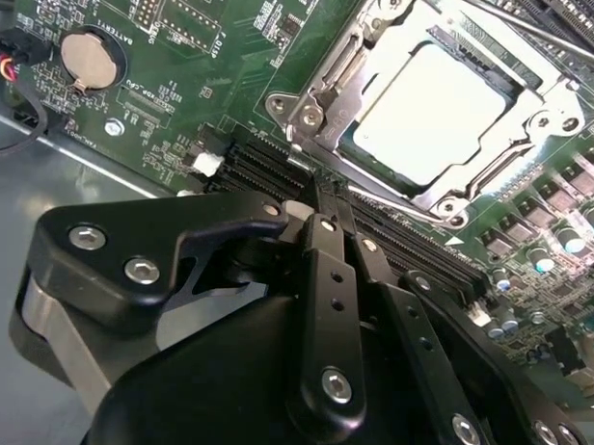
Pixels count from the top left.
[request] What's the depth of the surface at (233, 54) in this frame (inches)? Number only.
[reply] 5.4
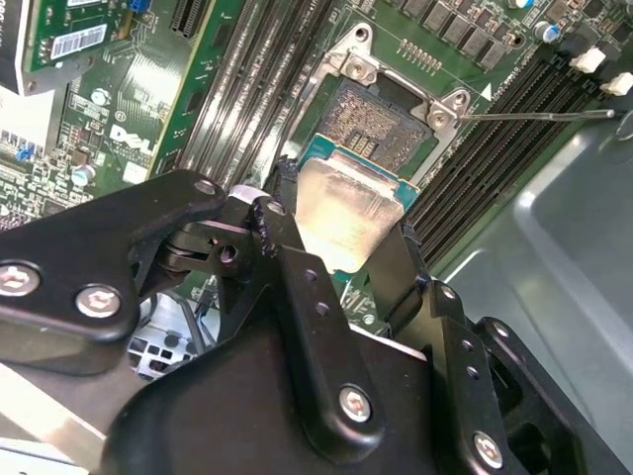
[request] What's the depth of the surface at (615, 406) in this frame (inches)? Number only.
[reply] 5.3
